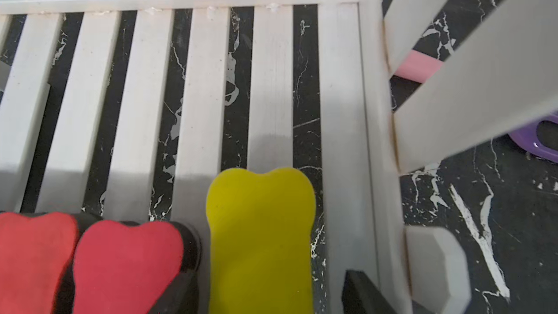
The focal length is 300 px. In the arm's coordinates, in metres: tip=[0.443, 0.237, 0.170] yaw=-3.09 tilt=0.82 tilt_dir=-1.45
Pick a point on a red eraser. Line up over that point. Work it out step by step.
Red eraser: pixel (24, 247)
Spot straight below the gripper: (273, 286)
Offset right in the picture: about -0.089 m
Offset up in the picture: about 0.010 m
Picture right, in the arm's axes = (cos(yaw), sin(yaw)) = (cos(-3.09), sin(-3.09)) = (-0.999, -0.052)
Picture up, in the arm's axes = (-sin(yaw), cos(yaw)) = (0.052, -0.999)
Move = offset right * picture right + offset up * picture up = -0.089 * (-0.999, -0.052) + 0.010 * (0.052, -0.999) = (0.089, -0.005) m
Goal = tip + move = (0.443, 0.237) + (0.089, -0.005) = (0.532, 0.232) m
Distance to move = sqrt(0.089^2 + (-0.005)^2) = 0.089 m
Lined up before the move (within 0.02 m)? 0.089 >= 0.02, so no
